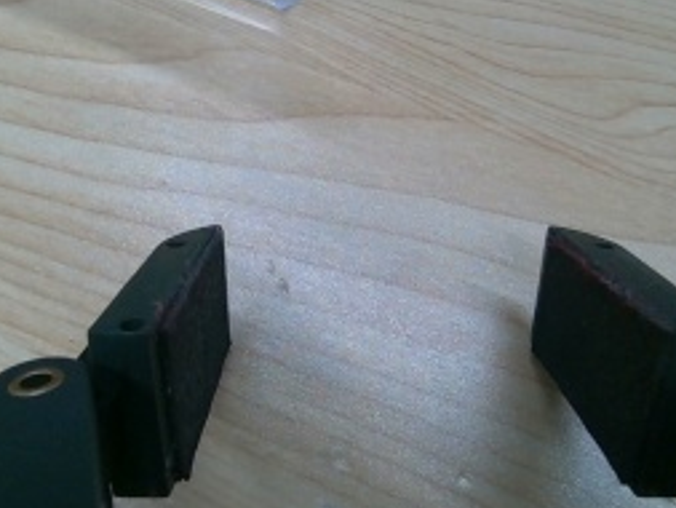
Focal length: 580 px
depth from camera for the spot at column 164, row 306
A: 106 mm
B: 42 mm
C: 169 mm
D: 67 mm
D
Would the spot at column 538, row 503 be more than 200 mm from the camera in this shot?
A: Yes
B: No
B
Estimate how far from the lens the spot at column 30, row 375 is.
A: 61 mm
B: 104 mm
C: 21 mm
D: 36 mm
A
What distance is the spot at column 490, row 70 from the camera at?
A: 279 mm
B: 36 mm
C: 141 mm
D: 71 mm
C
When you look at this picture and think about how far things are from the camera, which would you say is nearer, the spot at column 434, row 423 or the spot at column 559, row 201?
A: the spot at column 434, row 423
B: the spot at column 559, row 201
A
